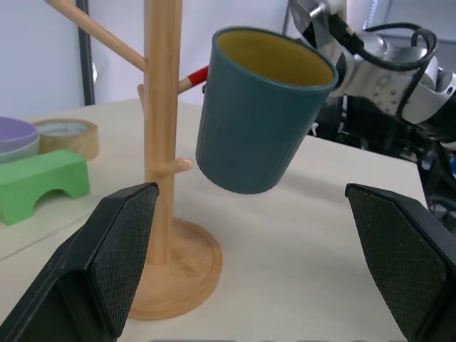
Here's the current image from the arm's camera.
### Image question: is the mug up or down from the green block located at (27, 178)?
Up

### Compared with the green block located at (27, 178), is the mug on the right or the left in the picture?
Right

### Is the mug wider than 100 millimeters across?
No

